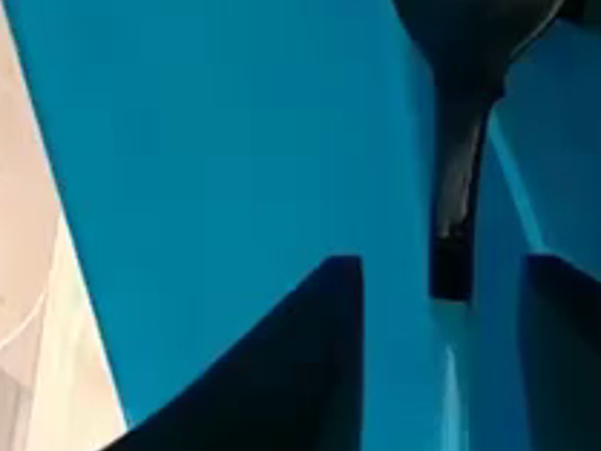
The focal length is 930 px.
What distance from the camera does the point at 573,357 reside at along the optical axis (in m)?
0.09

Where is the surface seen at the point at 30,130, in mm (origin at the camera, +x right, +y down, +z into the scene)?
(-59, -21, 206)

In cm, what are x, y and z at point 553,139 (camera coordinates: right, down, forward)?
(3.7, -1.3, 13.2)

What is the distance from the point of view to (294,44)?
153mm

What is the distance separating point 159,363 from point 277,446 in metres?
0.16

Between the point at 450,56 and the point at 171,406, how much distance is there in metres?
0.06

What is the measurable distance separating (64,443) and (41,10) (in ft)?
0.44

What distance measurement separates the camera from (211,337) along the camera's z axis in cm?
20.1

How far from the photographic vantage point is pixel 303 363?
0.08 meters

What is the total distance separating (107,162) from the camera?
0.19 metres

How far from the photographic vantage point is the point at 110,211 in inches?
7.93

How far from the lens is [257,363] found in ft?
0.25

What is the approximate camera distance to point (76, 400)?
0.25 m

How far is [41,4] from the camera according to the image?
7.17 inches

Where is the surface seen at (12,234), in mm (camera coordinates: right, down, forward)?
(-69, 2, 230)
